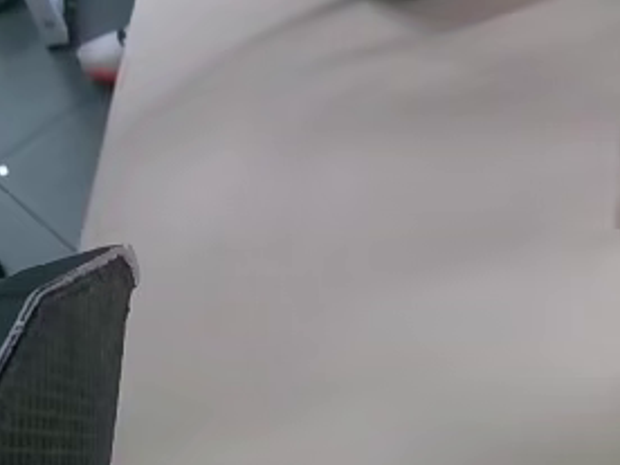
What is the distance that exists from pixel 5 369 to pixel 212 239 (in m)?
0.260

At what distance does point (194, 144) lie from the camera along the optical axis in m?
0.362

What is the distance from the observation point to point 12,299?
8.0 cm

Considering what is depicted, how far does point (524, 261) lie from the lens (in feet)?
1.010

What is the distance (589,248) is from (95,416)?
25.2cm

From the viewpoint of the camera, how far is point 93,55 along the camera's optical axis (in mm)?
1484

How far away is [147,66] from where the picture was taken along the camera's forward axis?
1.300 ft

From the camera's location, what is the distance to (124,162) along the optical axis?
14.24 inches

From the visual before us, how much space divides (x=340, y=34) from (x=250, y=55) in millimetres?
42

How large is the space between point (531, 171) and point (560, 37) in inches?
3.20

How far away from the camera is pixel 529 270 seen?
305mm

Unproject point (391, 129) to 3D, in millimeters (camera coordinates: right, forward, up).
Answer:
(33, 355, 42)

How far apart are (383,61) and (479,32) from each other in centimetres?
4.7

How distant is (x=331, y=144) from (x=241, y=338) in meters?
0.094

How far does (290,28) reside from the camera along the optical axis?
0.401m

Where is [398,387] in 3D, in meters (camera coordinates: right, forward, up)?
(0.029, 0.282, -0.050)

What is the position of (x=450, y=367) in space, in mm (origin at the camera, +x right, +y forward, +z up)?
(46, 285, -44)

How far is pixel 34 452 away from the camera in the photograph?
0.243ft
